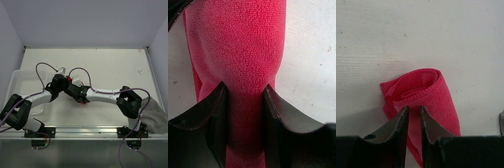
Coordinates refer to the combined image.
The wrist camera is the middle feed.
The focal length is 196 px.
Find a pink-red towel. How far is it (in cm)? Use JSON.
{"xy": [243, 29], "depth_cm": 11.5}
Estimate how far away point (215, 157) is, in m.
0.077
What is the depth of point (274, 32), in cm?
12.1
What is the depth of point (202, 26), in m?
0.121
